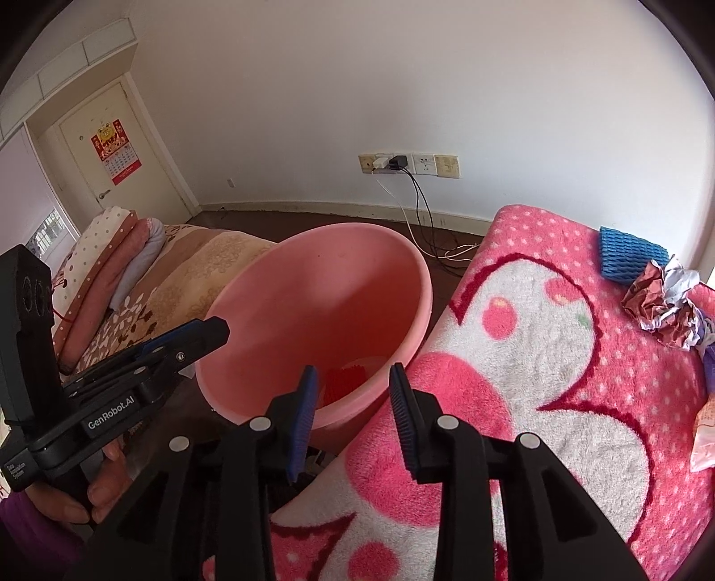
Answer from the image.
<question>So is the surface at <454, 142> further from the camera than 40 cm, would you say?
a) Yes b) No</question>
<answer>a)</answer>
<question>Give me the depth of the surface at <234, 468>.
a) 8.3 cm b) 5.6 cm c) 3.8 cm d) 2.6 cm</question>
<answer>b)</answer>
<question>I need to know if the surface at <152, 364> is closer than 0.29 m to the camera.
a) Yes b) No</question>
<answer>a)</answer>
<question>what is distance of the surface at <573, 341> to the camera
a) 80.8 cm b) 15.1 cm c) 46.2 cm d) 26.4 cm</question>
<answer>b)</answer>
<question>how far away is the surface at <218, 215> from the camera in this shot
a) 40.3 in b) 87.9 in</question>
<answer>b)</answer>
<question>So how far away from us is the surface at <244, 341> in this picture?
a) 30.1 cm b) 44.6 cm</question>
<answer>a)</answer>
